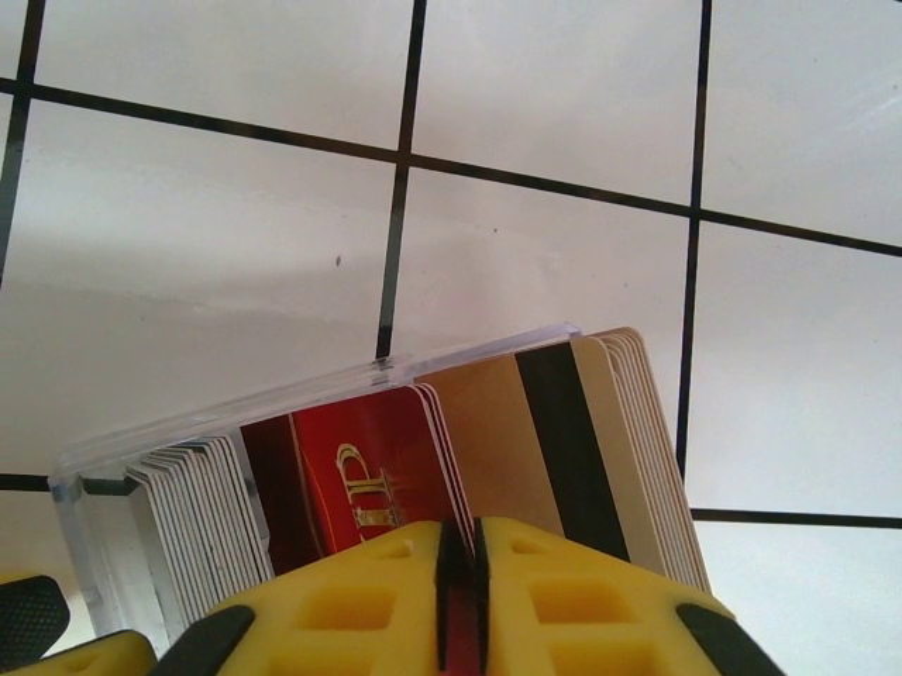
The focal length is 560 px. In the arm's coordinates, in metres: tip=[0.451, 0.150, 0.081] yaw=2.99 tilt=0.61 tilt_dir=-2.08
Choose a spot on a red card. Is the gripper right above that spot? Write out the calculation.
Red card: pixel (368, 447)
Where the gripper would land: (459, 545)
Offset right in the image ≈ -0.015 m
Offset up in the image ≈ 0.017 m
Image right, in the arm's axes = (cos(yaw), sin(yaw)) = (cos(2.99), sin(2.99)) = (-0.989, 0.151)
Image up, in the arm's axes = (-sin(yaw), cos(yaw)) = (-0.151, -0.989)
Move = offset right * image right + offset up * image up = -0.015 * (-0.989, 0.151) + 0.017 * (-0.151, -0.989) = (0.012, -0.019) m
Goal = tip + move = (0.451, 0.150) + (0.012, -0.019) = (0.463, 0.131) m
Distance to move = sqrt(0.012^2 + (-0.019)^2) = 0.022 m
Lined up (within 0.02 m)? 0.022 >= 0.02, so no
